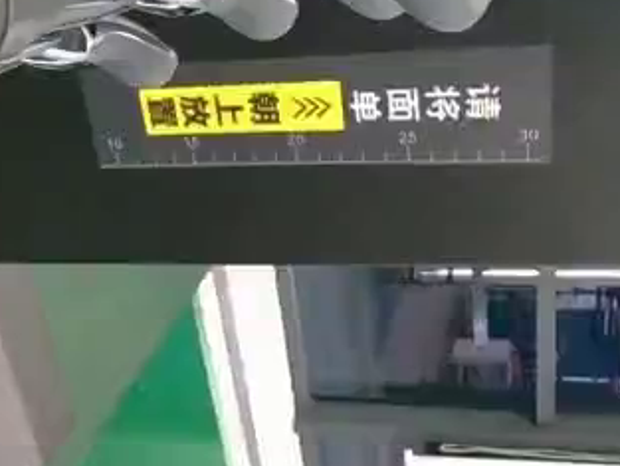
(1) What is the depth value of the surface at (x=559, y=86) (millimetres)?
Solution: Approximately 346 millimetres
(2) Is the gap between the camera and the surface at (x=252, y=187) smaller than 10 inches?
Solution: Nope
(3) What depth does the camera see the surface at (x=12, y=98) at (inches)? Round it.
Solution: Approximately 16 inches
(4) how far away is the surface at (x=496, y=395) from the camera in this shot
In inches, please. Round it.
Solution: Approximately 117 inches
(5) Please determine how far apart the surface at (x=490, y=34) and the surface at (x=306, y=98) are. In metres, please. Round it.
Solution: Approximately 0.08 metres
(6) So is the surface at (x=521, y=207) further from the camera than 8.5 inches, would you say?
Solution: Yep
